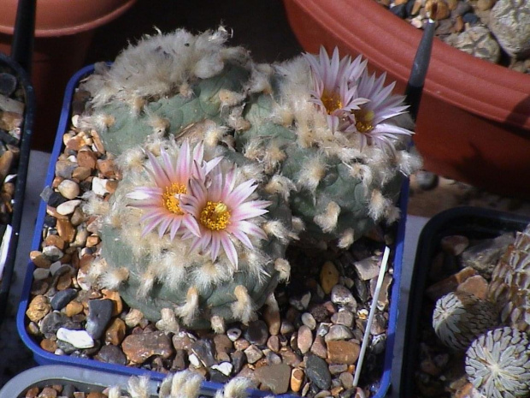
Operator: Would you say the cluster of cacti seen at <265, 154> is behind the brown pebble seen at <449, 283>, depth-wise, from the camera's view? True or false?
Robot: False.
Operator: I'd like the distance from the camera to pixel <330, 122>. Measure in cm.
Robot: 35.6 centimeters.
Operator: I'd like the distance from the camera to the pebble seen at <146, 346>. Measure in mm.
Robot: 377 millimeters.
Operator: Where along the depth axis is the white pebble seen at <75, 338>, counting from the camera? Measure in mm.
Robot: 375 millimeters.
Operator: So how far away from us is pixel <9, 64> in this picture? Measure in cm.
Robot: 41.0 centimeters.
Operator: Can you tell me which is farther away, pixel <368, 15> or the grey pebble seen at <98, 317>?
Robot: Pixel <368, 15>.
